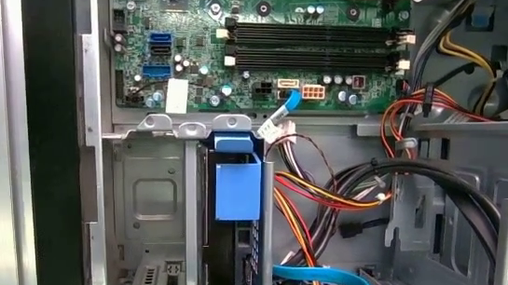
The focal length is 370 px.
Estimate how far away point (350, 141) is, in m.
0.33
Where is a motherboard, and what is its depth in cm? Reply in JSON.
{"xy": [250, 25], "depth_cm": 28.9}
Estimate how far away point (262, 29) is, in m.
0.29
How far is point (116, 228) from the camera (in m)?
0.32
